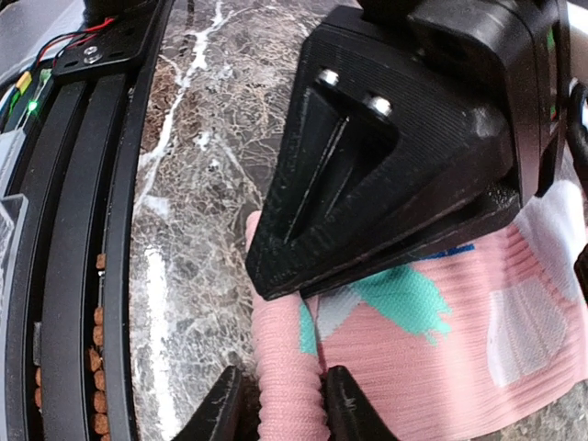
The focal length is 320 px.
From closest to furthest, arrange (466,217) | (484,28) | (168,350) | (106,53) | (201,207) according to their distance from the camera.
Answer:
(484,28) → (466,217) → (168,350) → (201,207) → (106,53)

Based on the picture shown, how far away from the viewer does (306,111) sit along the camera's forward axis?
0.268 ft

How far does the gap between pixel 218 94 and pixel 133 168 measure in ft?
0.216

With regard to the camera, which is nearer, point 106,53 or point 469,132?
point 469,132

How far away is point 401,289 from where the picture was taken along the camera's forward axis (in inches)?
4.23

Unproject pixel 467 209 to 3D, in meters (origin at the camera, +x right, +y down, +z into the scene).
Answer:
(0.049, -0.003, 0.075)

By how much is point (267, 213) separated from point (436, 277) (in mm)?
69

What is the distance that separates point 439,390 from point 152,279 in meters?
0.113

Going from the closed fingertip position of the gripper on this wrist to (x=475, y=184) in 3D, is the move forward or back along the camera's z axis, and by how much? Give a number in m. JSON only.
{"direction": "back", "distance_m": 0.038}

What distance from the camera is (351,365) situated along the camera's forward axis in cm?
9.7

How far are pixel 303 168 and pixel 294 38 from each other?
0.174 metres

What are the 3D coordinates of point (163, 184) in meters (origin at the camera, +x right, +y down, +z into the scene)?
(-0.055, -0.017, 0.134)

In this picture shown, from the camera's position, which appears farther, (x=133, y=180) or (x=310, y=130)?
(x=133, y=180)

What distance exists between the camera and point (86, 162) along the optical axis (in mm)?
135

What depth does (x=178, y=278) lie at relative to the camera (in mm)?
113

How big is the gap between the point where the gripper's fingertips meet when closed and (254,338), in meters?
0.018

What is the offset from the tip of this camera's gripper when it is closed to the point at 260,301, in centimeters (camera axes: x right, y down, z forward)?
(-0.8, -2.6, 0.5)

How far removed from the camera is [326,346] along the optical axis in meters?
0.100

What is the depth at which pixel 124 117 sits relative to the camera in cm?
16.1

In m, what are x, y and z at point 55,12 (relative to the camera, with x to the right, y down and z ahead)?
(-0.254, -0.231, 0.229)

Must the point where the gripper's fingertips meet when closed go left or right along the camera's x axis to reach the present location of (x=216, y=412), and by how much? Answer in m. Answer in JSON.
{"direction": "left", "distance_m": 0.017}

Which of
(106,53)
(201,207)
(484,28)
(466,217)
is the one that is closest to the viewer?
(484,28)

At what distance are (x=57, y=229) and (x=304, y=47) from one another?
0.410 ft

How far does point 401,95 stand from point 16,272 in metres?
0.156

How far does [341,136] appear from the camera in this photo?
0.088 m

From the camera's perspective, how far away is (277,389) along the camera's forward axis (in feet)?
0.271

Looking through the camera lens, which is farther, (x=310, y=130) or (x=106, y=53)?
(x=106, y=53)
